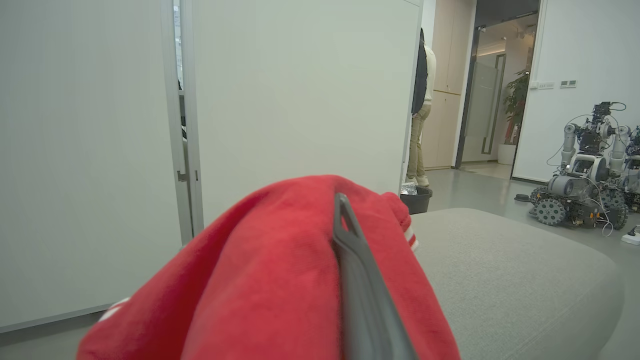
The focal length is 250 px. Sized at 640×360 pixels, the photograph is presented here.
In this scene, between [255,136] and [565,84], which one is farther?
[565,84]

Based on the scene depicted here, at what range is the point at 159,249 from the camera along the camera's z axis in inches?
32.94

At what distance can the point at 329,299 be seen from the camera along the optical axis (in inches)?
2.66

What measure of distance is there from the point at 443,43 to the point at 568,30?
1.46 metres

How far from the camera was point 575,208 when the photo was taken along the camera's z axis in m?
1.77

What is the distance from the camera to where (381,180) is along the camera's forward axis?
4.186ft

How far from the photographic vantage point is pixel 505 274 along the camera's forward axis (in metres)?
0.53

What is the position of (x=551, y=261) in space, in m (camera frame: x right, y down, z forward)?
(0.583, 0.208, 0.592)

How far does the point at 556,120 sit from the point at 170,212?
4.19 m

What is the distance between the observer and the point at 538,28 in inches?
121.12

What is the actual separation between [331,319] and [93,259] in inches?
39.71

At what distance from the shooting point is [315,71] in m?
0.97

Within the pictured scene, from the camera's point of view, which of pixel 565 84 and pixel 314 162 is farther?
pixel 565 84

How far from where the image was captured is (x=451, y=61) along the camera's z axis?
3830 mm

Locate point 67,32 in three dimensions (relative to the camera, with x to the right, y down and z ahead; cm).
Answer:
(-66.7, -39.0, 60.9)

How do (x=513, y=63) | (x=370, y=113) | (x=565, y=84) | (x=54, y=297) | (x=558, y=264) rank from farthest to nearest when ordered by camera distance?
1. (x=513, y=63)
2. (x=565, y=84)
3. (x=370, y=113)
4. (x=54, y=297)
5. (x=558, y=264)

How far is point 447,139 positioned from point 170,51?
4.35 meters
